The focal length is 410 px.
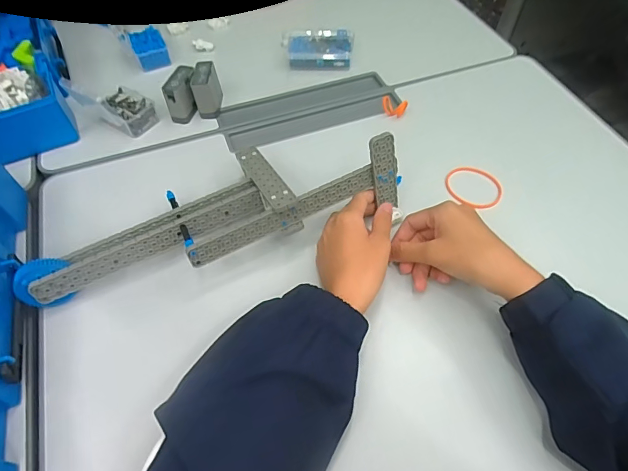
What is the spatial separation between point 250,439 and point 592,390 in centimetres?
24.0

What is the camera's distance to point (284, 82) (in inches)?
23.52

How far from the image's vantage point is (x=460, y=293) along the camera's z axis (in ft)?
1.336

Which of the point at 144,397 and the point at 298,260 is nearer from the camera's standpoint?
the point at 144,397

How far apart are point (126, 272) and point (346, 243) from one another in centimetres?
22.6

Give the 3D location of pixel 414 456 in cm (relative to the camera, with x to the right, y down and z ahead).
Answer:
(7.8, 17.2, 32.2)

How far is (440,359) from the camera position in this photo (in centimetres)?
37.3

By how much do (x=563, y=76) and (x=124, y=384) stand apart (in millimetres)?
1801

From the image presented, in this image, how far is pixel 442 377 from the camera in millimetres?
363

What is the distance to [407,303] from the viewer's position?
0.403 meters

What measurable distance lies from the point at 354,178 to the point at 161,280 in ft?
0.723

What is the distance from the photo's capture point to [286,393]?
298 millimetres

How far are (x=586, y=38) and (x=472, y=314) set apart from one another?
1528 millimetres

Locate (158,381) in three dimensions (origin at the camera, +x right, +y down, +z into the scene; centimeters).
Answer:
(-14.2, 13.3, 38.0)

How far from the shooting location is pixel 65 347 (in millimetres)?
385

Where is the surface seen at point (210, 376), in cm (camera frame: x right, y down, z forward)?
(-7.9, 10.7, 31.5)

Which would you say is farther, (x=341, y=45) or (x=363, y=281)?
(x=341, y=45)

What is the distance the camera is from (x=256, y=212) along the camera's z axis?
43.4cm

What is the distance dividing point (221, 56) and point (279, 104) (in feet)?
0.484

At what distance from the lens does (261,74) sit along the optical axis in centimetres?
60.6

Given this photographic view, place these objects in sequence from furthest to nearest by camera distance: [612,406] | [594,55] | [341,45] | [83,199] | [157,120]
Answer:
[594,55] → [341,45] → [157,120] → [83,199] → [612,406]

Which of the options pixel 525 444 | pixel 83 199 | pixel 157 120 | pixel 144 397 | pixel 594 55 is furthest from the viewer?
pixel 594 55

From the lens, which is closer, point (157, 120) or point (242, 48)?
point (157, 120)
